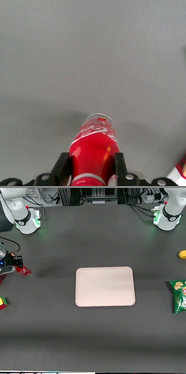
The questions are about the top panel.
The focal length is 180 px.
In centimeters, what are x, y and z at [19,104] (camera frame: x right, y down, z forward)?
(-16.3, 2.6, 40.6)

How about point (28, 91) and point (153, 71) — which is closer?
point (153, 71)

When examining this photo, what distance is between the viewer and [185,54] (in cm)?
36.2

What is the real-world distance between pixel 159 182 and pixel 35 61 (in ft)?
1.16

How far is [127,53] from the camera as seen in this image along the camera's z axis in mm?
371

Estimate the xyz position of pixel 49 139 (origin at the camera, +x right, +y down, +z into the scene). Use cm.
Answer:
(-10.1, 10.9, 41.4)

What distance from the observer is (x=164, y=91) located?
37.7 centimetres

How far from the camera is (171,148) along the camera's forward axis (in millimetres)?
395

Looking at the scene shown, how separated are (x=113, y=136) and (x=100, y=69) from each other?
0.673 ft

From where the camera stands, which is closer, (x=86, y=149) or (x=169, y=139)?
(x=86, y=149)

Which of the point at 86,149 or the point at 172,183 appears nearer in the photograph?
the point at 172,183

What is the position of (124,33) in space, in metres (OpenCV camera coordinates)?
(0.063, -0.120, 0.366)

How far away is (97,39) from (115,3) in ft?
0.26

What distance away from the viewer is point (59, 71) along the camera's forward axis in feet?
1.27

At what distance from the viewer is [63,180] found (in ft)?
0.42

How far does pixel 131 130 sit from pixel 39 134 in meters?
0.21

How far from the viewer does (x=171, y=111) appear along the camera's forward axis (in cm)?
38.2

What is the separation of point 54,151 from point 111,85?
204mm

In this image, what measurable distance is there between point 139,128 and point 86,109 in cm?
12.6

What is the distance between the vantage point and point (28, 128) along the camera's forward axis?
41.3 cm

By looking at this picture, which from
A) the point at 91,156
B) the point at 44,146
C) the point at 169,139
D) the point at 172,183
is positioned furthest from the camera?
the point at 44,146

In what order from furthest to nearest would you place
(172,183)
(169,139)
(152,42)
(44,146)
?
(44,146)
(169,139)
(152,42)
(172,183)

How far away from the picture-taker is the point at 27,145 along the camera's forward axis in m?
0.42
